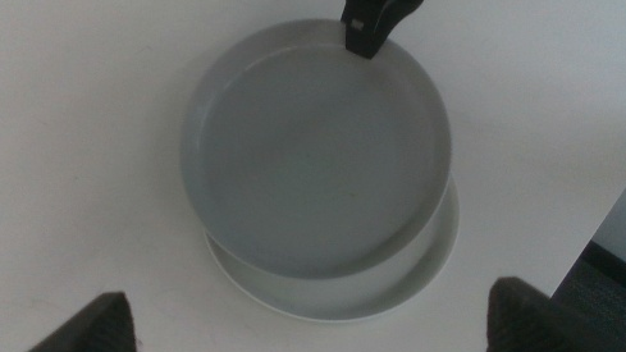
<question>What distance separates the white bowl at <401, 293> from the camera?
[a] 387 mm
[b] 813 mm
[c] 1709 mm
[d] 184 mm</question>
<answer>[a]</answer>
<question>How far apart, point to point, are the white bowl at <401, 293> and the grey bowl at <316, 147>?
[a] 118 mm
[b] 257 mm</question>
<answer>[a]</answer>
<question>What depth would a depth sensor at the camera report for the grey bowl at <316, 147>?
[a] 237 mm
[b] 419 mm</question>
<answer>[b]</answer>
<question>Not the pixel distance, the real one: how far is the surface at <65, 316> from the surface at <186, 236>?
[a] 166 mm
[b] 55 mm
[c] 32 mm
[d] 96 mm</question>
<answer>[d]</answer>
